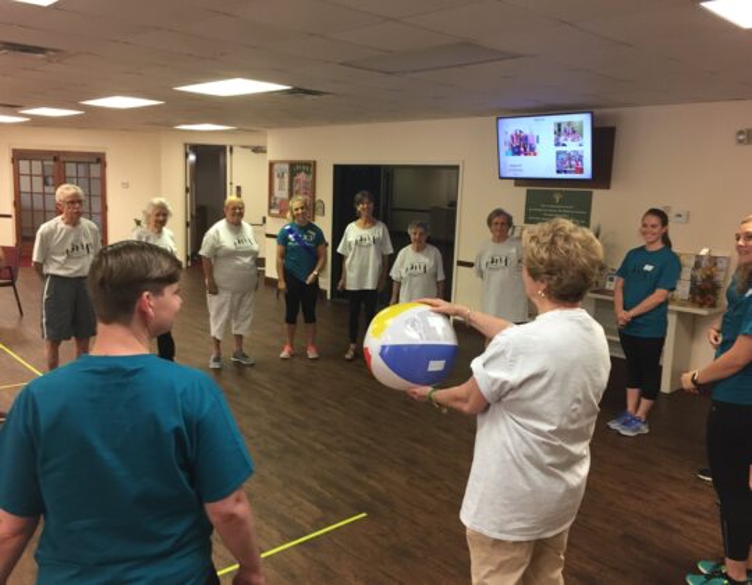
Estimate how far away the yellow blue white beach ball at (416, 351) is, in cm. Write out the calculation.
Edges: (363, 346), (457, 346)
Physical span ≈ 31.7 cm
Span in pixels = 457 - 363 = 94 px
Focal length ≈ 630 px
Distance from the camera = focal length · physical span / span in pixels = 630 · 31.7 / 94 = 212.5 cm
